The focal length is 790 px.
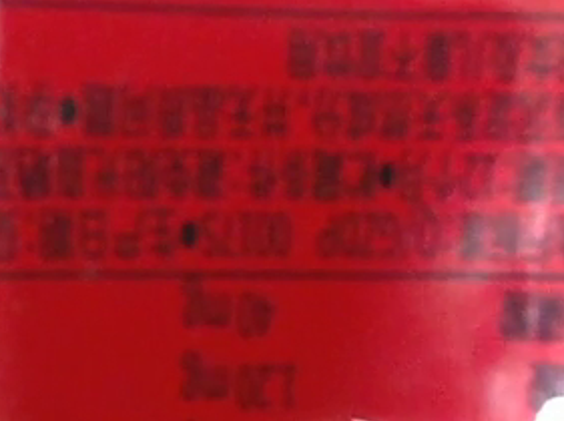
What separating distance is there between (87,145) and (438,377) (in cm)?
2.7

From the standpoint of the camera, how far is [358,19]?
0.167ft

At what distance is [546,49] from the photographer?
52 mm

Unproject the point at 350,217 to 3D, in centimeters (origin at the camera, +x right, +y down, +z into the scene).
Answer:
(0.4, 0.0, 5.1)

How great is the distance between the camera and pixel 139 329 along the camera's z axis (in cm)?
4.9

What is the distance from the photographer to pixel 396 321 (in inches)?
2.02

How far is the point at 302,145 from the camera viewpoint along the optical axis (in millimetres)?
50

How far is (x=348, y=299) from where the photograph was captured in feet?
0.167

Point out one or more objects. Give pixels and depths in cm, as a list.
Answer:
- red-labelled bottle (219,375): 5.0 cm

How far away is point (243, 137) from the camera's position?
50 mm

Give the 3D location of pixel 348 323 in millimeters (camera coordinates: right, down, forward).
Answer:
(4, 7, 51)

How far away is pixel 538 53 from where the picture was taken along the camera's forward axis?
0.052m

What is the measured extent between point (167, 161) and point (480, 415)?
26 millimetres
